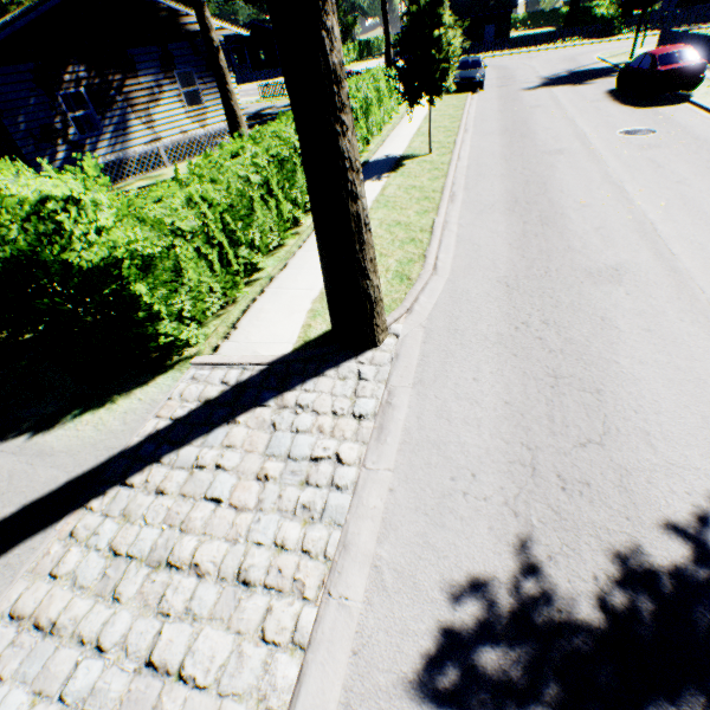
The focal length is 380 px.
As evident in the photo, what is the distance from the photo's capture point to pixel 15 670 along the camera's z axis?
343 centimetres

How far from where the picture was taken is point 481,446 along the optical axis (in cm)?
443

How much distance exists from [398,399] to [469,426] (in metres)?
1.00

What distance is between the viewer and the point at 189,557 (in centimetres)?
390

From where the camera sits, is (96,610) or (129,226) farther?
(129,226)

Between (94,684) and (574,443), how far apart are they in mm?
5107

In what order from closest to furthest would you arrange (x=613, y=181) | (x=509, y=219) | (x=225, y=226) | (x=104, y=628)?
(x=104, y=628), (x=225, y=226), (x=509, y=219), (x=613, y=181)

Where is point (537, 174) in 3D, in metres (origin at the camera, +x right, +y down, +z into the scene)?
(5.42, -5.35, 11.03)

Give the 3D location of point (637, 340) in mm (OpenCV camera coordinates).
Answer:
(4078, -214, 5376)

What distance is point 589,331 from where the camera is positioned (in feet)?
18.5

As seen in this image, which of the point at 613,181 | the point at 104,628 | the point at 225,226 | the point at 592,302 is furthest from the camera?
the point at 613,181

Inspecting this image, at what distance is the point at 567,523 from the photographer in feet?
12.0

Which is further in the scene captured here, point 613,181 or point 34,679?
point 613,181

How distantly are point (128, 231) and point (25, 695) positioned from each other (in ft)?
17.2

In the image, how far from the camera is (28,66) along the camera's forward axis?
13.8 m

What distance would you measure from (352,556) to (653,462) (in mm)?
3339

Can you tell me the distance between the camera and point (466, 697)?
9.36 ft

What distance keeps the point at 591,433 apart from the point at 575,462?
477 mm

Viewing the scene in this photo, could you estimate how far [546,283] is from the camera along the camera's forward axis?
6771 mm

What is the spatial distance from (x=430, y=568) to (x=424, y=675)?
0.77 metres

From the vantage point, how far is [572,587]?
3.26m

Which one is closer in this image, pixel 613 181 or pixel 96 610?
pixel 96 610

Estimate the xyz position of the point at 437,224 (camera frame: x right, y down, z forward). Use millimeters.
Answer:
(1999, -3173, 9106)
